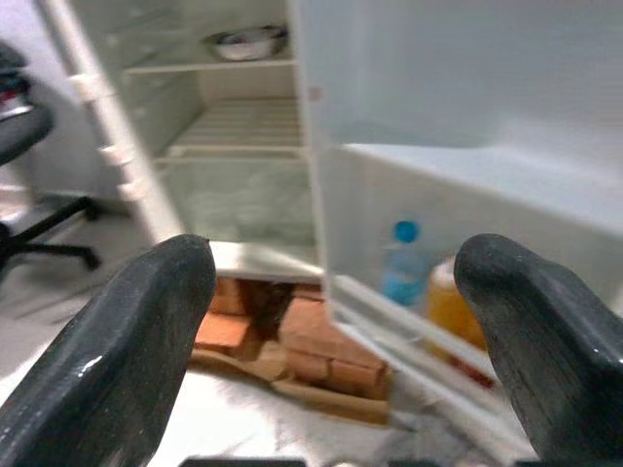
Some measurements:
To grasp the small bottle at pixel column 405, row 274, what opening width is needed?
A. 2.7 cm
B. 5.6 cm
B. 5.6 cm
How far away from the viewer does the small bottle at pixel column 405, row 274 sit?
A. 52.9 cm
B. 30.5 cm
A. 52.9 cm
